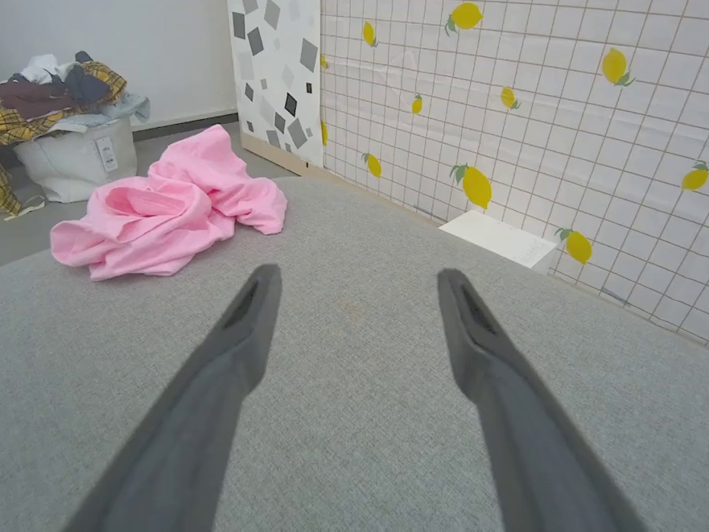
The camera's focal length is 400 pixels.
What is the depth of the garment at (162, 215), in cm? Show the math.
Real span ≈ 20.2 cm
Edges: (58, 262), (249, 177)
Span in the image = sqrt((249 - 58)^2 + (262 - 177)^2) = 209 px
Distance from the camera = focal length * real span / span in the image = 400 * 20.2 / 209 = 38.7 cm
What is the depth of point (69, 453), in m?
0.232
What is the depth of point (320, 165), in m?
1.354
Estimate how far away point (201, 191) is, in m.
0.415
